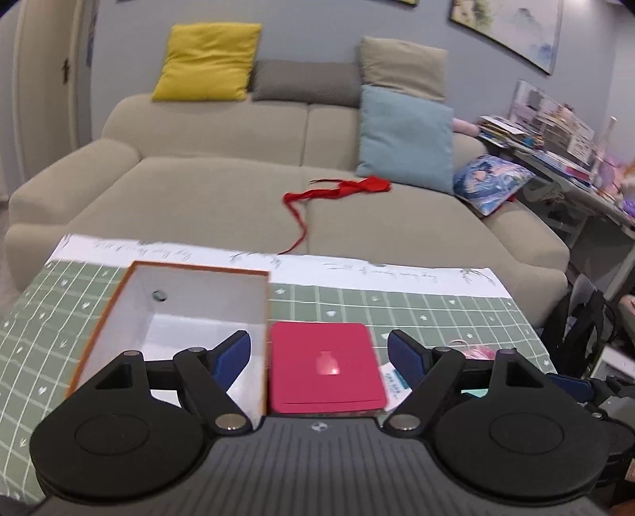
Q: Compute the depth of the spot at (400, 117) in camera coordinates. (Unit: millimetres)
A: 1070mm
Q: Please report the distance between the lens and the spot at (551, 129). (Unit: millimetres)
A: 1154mm
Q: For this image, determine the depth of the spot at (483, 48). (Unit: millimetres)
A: 1073mm
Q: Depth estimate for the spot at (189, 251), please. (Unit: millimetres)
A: 605mm
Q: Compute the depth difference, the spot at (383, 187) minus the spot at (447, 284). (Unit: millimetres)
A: 327mm
